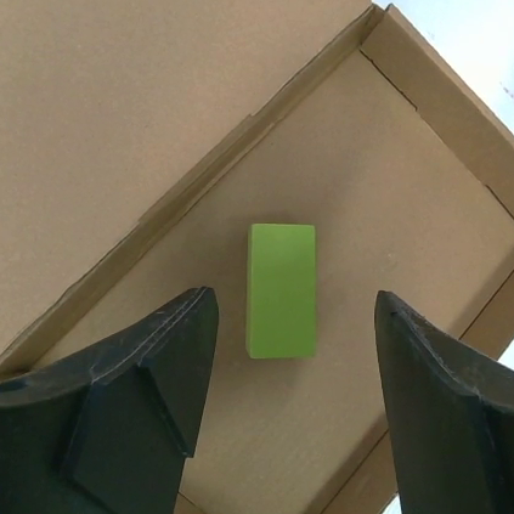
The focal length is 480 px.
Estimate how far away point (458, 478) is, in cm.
6.5
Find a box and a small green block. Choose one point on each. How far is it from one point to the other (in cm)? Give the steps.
Box: at (131, 106), depth ≈ 16.8 cm
Small green block: at (281, 265), depth ≈ 17.8 cm
Offset across the image ≈ 7.7 cm
Depth offset = 17.8 - 16.8 = 1.0 cm
Distance = √(offset across the image² + depth offset²) = √(7.7² + 1.0²) = 7.8 cm
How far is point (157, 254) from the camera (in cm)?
19.1
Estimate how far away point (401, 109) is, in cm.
22.1
